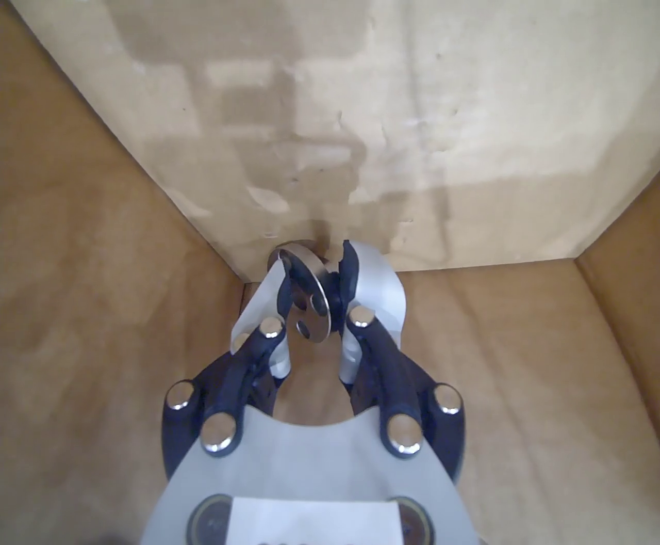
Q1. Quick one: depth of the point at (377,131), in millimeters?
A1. 87

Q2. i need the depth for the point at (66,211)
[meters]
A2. 0.076

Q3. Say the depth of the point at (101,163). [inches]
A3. 3.4

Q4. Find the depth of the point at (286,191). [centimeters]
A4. 10.9

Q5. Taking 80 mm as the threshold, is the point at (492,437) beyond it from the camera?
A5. yes

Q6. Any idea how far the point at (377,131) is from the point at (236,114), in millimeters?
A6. 50

